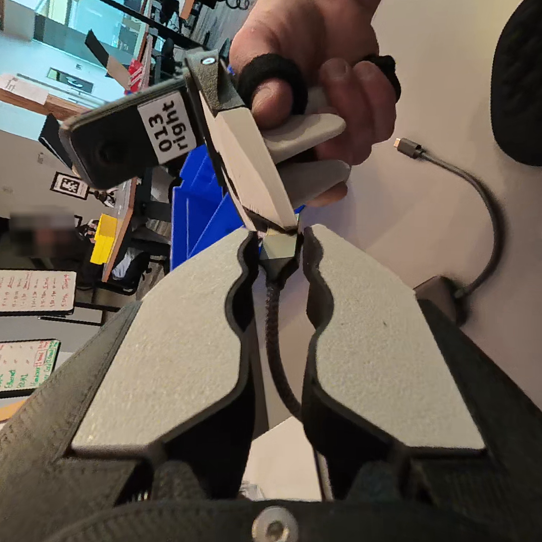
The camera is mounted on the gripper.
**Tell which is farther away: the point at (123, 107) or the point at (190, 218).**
The point at (190, 218)

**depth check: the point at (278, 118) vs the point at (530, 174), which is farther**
The point at (530, 174)

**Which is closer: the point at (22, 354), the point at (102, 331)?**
The point at (102, 331)

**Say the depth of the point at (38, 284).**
Approx. 1.637 m

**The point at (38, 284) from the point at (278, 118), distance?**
Approx. 1.760 m

